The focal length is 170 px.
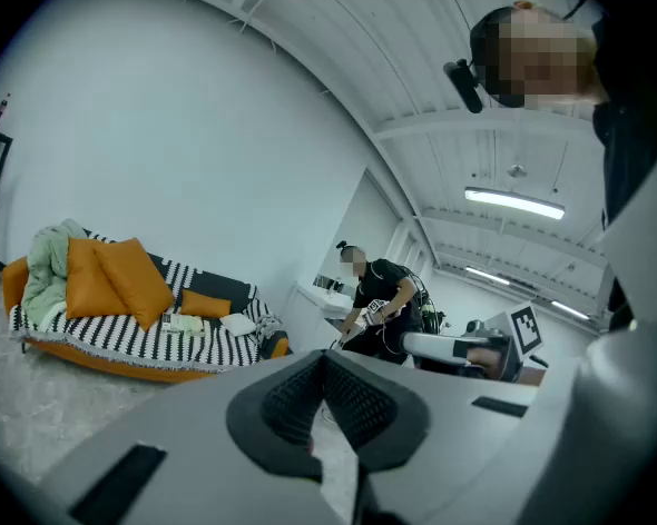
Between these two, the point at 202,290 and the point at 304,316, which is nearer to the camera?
the point at 202,290

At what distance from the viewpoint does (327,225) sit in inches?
72.50

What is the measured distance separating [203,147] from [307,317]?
1.660 metres

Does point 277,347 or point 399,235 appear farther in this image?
point 399,235

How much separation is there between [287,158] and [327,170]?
0.465m

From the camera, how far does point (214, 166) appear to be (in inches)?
40.31

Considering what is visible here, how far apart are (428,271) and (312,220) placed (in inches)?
167.06

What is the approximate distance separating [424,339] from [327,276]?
2.056m

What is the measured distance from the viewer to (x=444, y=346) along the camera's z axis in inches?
6.08

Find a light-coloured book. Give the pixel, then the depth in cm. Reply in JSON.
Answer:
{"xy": [180, 323], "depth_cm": 76.9}

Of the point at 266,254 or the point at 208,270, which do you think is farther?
the point at 266,254

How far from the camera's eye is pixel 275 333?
1.040m

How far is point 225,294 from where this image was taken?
48.27 inches

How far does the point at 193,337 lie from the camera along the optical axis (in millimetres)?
767

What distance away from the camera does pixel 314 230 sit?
5.742ft

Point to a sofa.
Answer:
(135, 342)

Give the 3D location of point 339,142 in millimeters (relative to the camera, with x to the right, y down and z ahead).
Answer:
(122, -1327, 1651)

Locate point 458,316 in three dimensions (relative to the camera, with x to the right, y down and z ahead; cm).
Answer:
(370.5, 151.0, 399.9)

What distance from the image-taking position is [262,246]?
4.700ft
